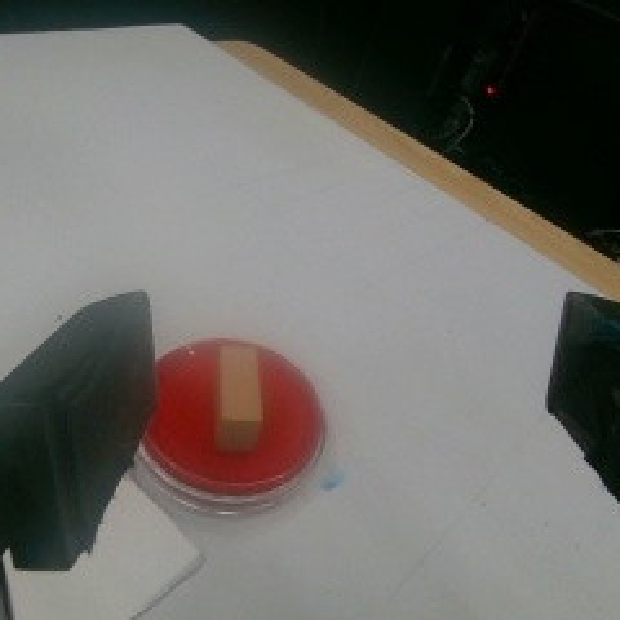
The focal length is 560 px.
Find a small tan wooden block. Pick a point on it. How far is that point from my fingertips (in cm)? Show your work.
Where the fingertips would meet: pixel (353, 342), depth ≈ 11.2 cm
Small tan wooden block: pixel (238, 419), depth ≈ 20.0 cm
Ahead = object depth - fingertip depth = 20.0 - 11.2 = 8.8 cm
Right of the fingertips ≈ -3.4 cm
Down from the fingertips ≈ 3.3 cm
Straight-line distance = √(ahead² + right² + down²) = √(8.8² + (-3.4)² + 3.3²) = 10.0 cm
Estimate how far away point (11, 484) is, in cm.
6.4
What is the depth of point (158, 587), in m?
0.186
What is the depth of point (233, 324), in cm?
28.6
